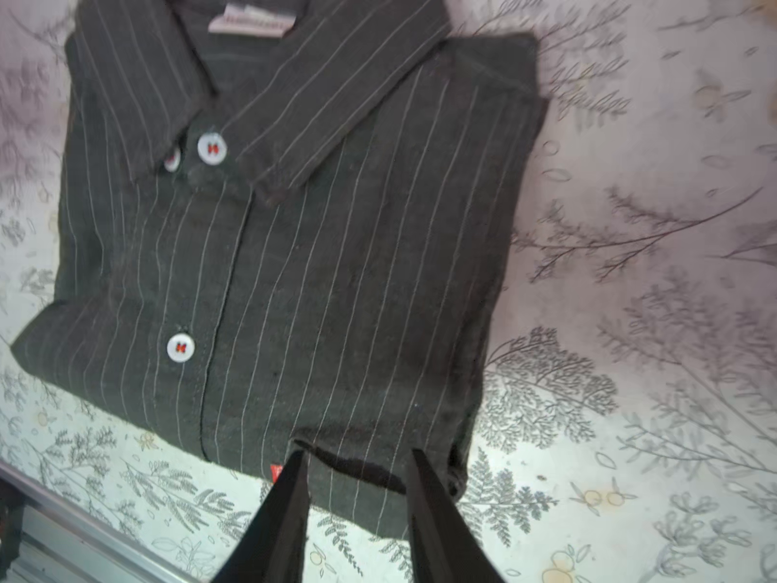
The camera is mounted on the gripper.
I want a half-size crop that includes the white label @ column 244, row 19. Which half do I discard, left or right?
Right.
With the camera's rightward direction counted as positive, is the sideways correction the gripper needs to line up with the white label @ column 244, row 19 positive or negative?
Negative.
